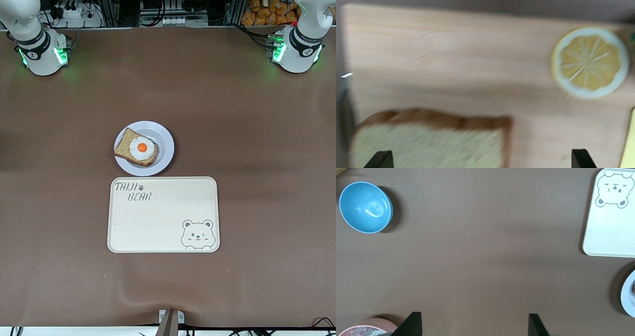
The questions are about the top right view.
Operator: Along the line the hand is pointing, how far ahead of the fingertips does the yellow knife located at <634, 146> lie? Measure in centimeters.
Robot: The yellow knife located at <634, 146>: 8.3 cm.
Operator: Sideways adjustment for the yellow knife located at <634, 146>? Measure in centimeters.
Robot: 12.1 cm to the right to line up with the yellow knife located at <634, 146>.
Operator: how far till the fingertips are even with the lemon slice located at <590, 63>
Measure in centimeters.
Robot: 7.5 cm more.
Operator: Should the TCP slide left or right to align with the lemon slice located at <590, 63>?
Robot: From what I can see, right.
